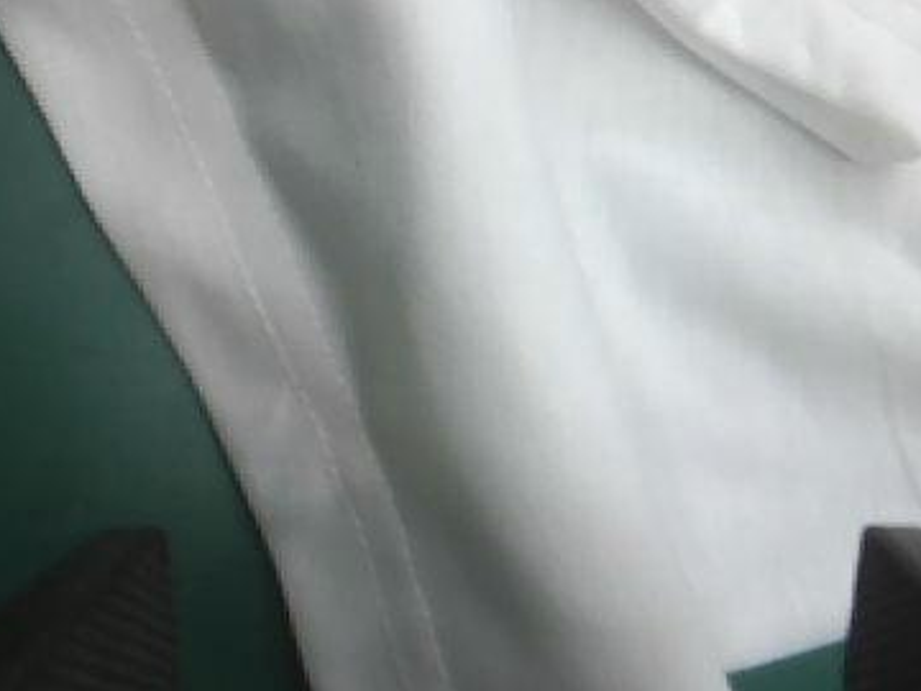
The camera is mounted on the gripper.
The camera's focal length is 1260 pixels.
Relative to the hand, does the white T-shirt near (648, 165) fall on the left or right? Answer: right
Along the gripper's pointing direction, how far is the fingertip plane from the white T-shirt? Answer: around 2.9 inches
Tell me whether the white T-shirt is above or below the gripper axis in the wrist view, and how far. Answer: up 0.9 inches
